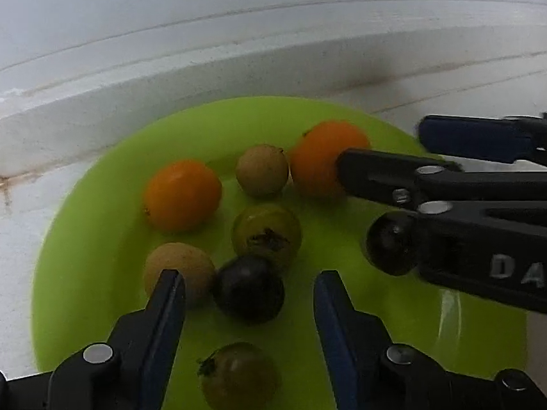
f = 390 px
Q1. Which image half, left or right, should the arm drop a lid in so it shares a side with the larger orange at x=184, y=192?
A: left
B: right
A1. A: left

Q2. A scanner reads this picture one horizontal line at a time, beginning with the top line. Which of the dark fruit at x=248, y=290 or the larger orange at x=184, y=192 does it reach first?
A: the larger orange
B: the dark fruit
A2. A: the larger orange

